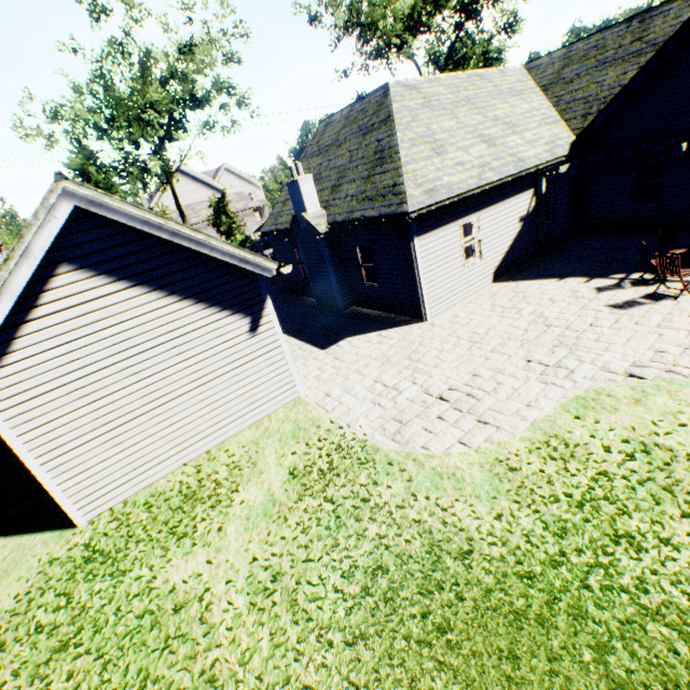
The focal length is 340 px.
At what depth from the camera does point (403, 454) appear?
20.6ft

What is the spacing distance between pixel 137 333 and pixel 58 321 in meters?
1.17

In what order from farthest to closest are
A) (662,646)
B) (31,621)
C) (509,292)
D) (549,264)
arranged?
(549,264)
(509,292)
(31,621)
(662,646)

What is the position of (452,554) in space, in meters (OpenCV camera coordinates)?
(1.39, 2.71, 4.46)

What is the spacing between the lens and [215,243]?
649cm

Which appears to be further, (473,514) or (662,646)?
(473,514)

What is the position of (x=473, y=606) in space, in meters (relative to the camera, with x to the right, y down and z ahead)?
(1.45, 2.94, 3.87)

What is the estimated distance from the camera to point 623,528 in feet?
13.8

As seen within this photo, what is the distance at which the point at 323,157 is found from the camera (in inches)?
632

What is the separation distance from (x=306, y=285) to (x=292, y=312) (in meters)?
1.93

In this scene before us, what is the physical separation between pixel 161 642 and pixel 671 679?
17.9ft

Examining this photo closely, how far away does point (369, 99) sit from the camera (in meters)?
15.1

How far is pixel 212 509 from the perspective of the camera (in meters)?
6.20

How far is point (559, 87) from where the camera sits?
16234 millimetres

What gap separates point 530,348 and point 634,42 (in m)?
15.9

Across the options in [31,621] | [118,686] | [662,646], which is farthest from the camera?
[31,621]

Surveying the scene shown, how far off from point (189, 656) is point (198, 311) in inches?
216

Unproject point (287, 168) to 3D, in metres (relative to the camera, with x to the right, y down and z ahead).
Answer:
(-11.23, -34.33, 67.19)

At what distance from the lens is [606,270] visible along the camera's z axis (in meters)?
11.2

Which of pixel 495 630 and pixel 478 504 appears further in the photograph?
pixel 478 504

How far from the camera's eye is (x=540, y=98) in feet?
53.9

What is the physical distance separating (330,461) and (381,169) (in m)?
9.71

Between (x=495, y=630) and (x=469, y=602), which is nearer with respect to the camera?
(x=495, y=630)
